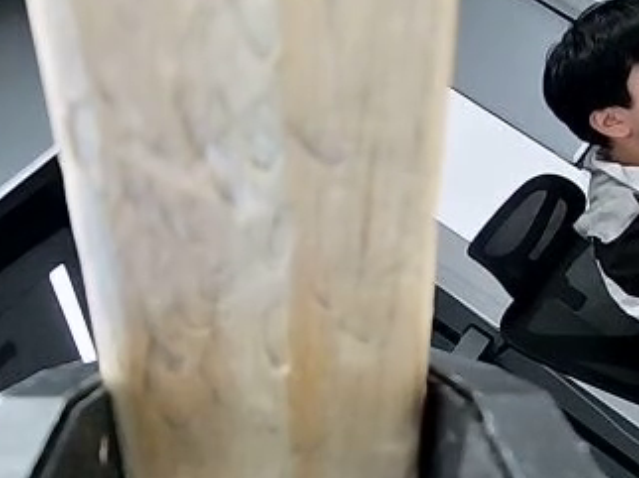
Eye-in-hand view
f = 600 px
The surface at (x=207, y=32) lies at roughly 0.06 meters from the camera.
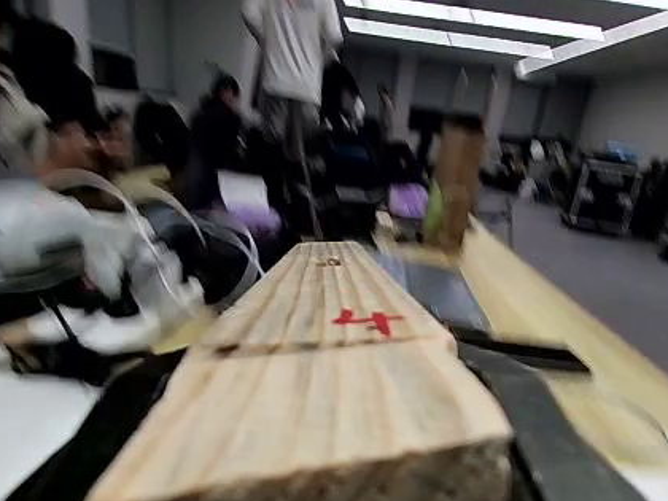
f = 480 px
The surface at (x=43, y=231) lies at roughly 0.57 meters from the camera.
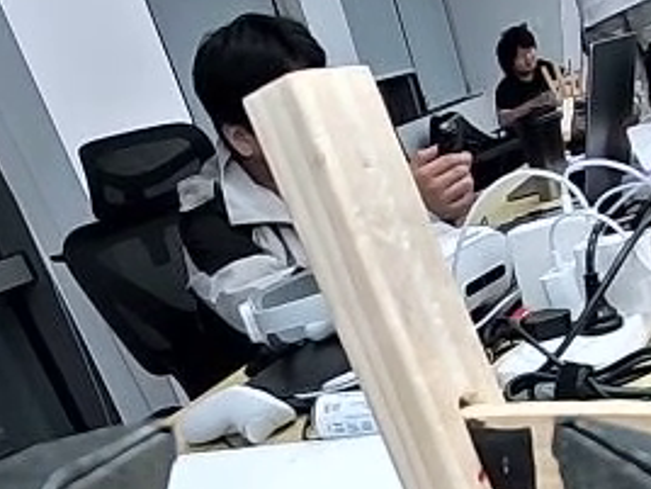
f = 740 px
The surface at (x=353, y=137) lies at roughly 0.20 meters from the camera.
